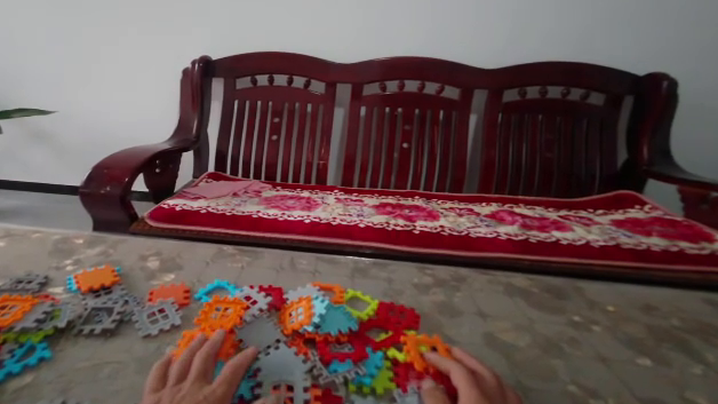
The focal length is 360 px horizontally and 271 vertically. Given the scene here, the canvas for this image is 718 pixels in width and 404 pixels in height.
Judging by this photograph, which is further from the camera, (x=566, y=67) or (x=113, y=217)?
(x=566, y=67)

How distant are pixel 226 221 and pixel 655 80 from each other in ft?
5.05

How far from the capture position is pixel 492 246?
993 millimetres

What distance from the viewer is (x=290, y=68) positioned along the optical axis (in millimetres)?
1227

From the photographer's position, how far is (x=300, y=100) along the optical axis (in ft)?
4.22

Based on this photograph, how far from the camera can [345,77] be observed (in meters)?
1.28

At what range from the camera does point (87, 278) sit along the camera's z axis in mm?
489

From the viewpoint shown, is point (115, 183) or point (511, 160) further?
point (511, 160)

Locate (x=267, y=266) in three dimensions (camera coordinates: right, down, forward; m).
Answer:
(-0.151, 0.136, 0.608)

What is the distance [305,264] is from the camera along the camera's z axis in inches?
24.57

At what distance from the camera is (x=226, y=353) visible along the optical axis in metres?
0.44

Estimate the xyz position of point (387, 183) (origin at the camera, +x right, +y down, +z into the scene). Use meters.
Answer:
(0.103, -0.102, 1.437)

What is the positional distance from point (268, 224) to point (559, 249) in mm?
718

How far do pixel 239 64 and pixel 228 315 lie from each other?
1.19m

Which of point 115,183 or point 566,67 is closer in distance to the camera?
point 115,183

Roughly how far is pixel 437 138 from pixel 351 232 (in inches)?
26.66

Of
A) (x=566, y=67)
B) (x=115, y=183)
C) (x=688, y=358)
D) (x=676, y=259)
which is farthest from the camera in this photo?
(x=566, y=67)

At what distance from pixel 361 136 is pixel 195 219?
28.65 inches

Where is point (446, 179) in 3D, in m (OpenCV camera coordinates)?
(0.324, -0.124, 1.464)

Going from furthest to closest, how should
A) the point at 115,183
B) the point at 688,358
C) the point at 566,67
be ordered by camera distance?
the point at 566,67 → the point at 115,183 → the point at 688,358

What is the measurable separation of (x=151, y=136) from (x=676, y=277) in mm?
1707

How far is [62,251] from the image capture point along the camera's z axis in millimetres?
570

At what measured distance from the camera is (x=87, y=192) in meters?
0.82
